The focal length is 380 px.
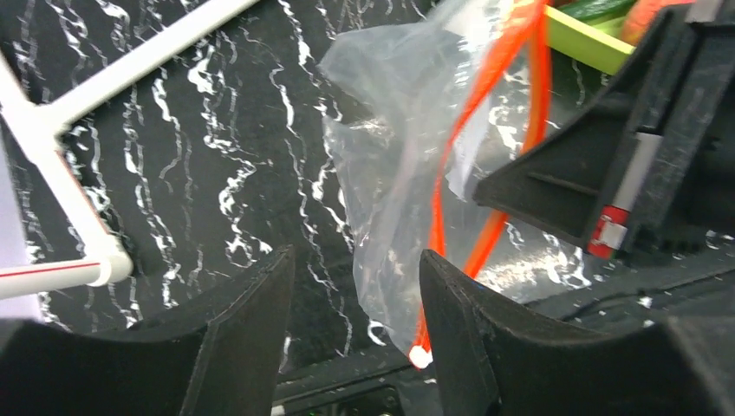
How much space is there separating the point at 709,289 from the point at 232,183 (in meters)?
0.531

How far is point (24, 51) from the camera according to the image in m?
0.451

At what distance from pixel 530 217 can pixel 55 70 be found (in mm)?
552

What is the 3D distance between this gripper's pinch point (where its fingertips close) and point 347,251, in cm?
26.9

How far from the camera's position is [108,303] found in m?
0.431

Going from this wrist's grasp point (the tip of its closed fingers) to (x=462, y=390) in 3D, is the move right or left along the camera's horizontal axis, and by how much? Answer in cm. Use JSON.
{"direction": "right", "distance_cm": 2.7}

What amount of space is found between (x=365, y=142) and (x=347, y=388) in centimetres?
27.4

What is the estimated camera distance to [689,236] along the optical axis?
14.5cm

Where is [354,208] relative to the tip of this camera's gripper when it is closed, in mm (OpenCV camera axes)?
(-4, -21, 270)

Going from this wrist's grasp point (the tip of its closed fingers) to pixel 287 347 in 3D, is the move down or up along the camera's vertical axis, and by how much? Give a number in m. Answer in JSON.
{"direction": "down", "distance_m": 0.133}

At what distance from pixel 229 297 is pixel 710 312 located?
0.509 meters

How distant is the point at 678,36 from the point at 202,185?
0.421 metres

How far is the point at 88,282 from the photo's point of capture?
1.219 feet

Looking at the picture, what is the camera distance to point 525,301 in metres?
0.403

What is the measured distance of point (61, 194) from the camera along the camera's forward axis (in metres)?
0.412

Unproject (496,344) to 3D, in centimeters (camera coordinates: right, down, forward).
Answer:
(2.5, 2.4, 6.8)

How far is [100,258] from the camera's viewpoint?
0.383 m

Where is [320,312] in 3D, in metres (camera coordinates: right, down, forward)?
(-0.045, 0.112, 0.416)

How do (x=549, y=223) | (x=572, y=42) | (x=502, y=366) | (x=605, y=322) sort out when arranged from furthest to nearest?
(x=605, y=322)
(x=572, y=42)
(x=549, y=223)
(x=502, y=366)

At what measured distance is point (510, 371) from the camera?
0.061m

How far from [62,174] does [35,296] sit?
0.497 feet

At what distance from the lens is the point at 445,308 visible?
106 millimetres

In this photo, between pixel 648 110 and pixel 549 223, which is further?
pixel 549 223

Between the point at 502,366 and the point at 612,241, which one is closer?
the point at 502,366

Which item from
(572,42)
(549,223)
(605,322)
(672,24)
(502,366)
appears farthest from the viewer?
(605,322)

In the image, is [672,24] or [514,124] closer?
[672,24]

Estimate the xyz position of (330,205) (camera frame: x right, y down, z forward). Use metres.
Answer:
(-0.034, -0.007, 0.421)
